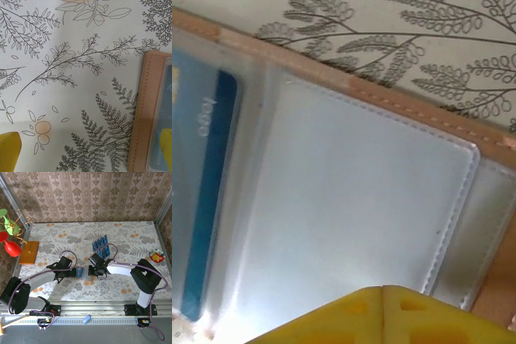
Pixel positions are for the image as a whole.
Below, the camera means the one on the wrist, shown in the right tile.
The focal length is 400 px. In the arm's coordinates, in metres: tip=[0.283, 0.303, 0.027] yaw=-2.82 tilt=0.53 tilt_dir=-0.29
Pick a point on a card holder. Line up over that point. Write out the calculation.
Card holder: pixel (355, 207)
Going straight down, the gripper lands at: (403, 283)
Offset right in the image: about -0.014 m
Offset up in the image: about 0.019 m
Image right, in the arm's axes = (cos(yaw), sin(yaw)) = (cos(-2.82), sin(-2.82)) = (-0.949, -0.316)
Image up, in the arm's axes = (-sin(yaw), cos(yaw)) = (0.316, -0.949)
Move = offset right * image right + offset up * image up = -0.014 * (-0.949, -0.316) + 0.019 * (0.316, -0.949) = (0.019, -0.014) m
Goal = tip + move = (0.283, 0.303) + (0.019, -0.014) = (0.302, 0.289) m
Length of the move = sqrt(0.019^2 + (-0.014)^2) = 0.024 m
Lined up to begin with (within 0.02 m)? 0.024 >= 0.02, so no
